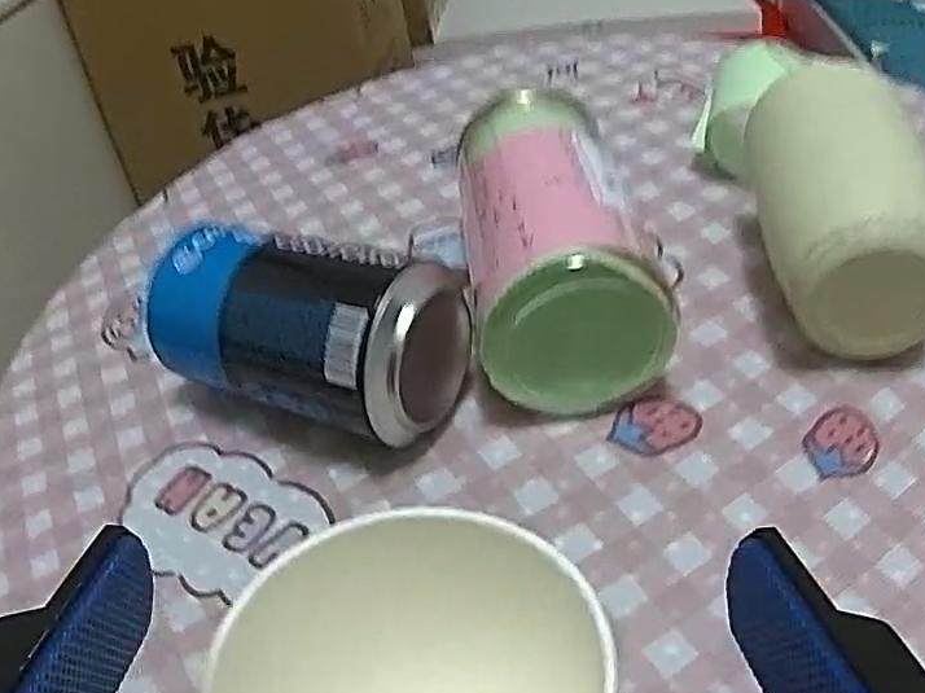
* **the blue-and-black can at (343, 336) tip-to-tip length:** 5 inches.
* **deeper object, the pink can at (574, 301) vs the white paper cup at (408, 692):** The pink can.
